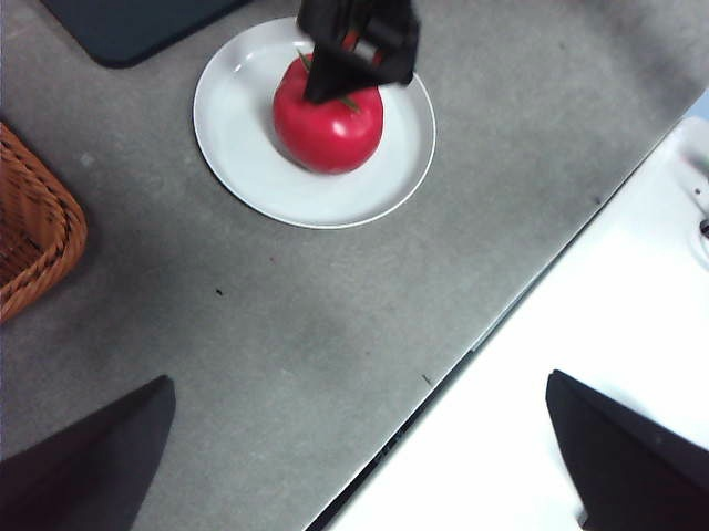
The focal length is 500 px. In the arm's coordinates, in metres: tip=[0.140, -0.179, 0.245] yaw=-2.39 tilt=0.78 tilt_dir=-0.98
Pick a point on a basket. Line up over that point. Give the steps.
Basket: pixel (42, 221)
Going straight down, the gripper lands at: (313, 447)
Offset right in the image ≈ -0.168 m
Offset up in the image ≈ 0.124 m
Image right, in the arm's axes = (cos(yaw), sin(yaw)) = (cos(-2.39), sin(-2.39)) = (-0.731, -0.683)
Image up, in the arm's axes = (-sin(yaw), cos(yaw)) = (0.683, -0.731)
Move = offset right · image right + offset up · image up = -0.168 · (-0.731, -0.683) + 0.124 · (0.683, -0.731) = (0.208, 0.024) m
New position = tip + move = (0.140, -0.179) + (0.208, 0.024) = (0.348, -0.155) m
Distance to move = √(0.208² + 0.024²) = 0.209 m
Lined up before the move (within 0.02 m)? 0.209 ≥ 0.02, so no
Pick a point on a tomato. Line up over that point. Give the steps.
Tomato: pixel (330, 137)
Going straight down, the gripper lands at: (313, 447)
Offset right in the image ≈ 0.002 m
Offset up in the image ≈ 0.194 m
Image right, in the arm's axes = (cos(yaw), sin(yaw)) = (cos(-2.39), sin(-2.39)) = (-0.731, -0.683)
Image up, in the arm's axes = (-sin(yaw), cos(yaw)) = (0.683, -0.731)
Move = offset right · image right + offset up · image up = 0.002 · (-0.731, -0.683) + 0.194 · (0.683, -0.731) = (0.131, -0.143) m
New position = tip + move = (0.140, -0.179) + (0.131, -0.143) = (0.271, -0.322) m
Distance to move = √(0.131² + (-0.143)²) = 0.194 m
Lined up before the move (within 0.02 m)? 0.194 ≥ 0.02, so no
